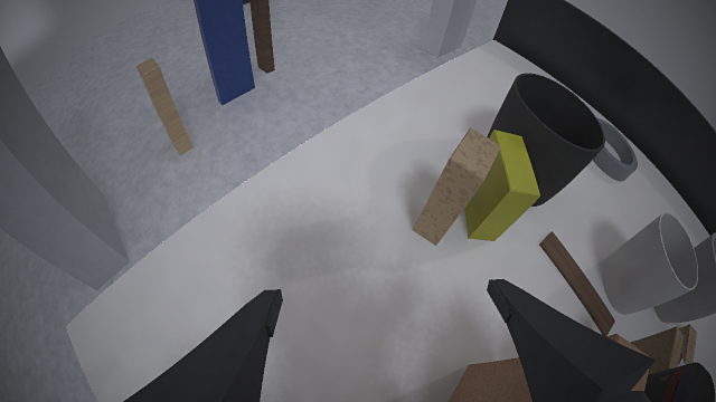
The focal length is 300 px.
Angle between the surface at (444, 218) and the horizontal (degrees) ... 90
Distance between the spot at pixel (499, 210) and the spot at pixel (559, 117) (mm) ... 151
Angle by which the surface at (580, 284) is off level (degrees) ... 1
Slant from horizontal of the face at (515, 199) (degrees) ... 90
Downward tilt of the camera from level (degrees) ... 57
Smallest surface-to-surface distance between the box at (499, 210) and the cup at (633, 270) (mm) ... 127
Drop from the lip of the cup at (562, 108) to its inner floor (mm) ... 80
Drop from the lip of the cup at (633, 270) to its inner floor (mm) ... 72
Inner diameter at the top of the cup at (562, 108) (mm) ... 91
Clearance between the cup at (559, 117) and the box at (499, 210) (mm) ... 6
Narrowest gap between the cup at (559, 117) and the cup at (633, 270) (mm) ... 83
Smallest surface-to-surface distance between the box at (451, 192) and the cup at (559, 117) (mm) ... 54
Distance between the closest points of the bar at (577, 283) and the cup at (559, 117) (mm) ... 29
